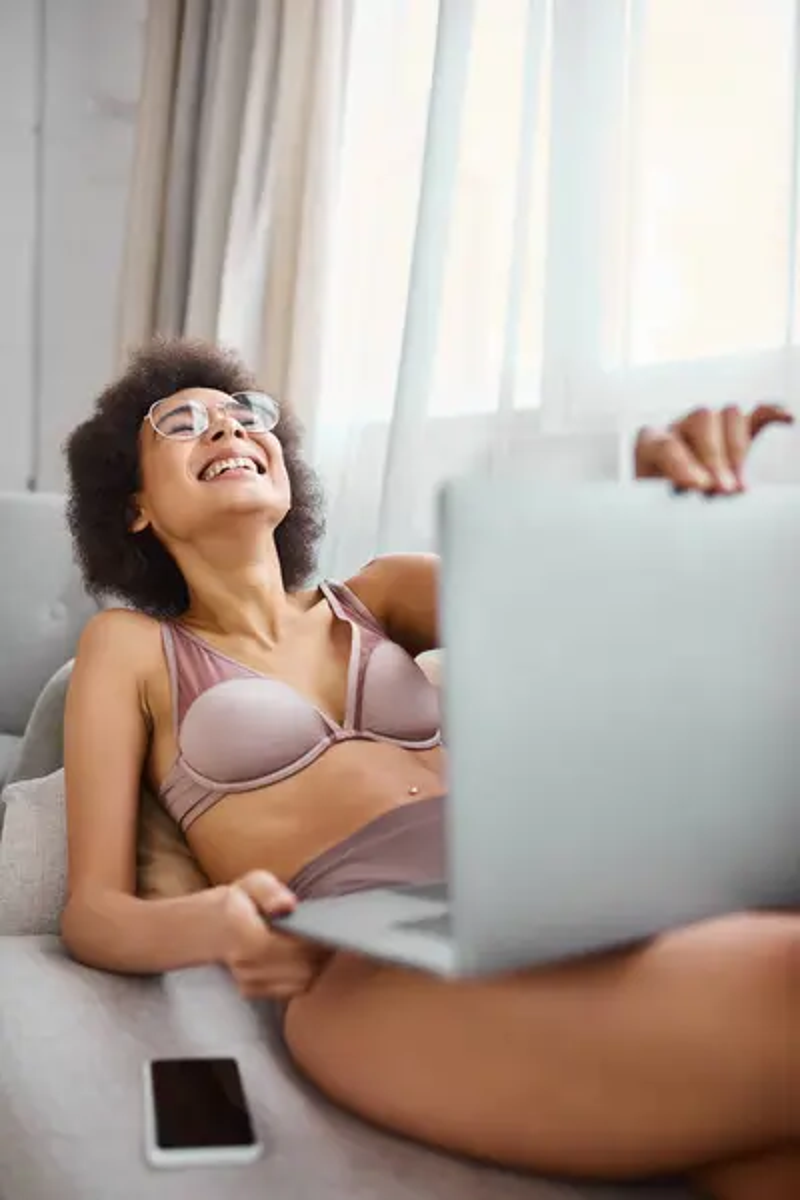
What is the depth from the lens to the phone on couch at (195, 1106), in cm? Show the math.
Edges: (145, 1147), (261, 1147)
Physical span across the line of sight ≈ 7.6 cm
Span in pixels = 261 − 145 = 116 px
Focal length ≈ 1240 px
Depth = focal length × physical span ÷ span in pixels = 1240 × 7.6 ÷ 116 = 81.2 cm
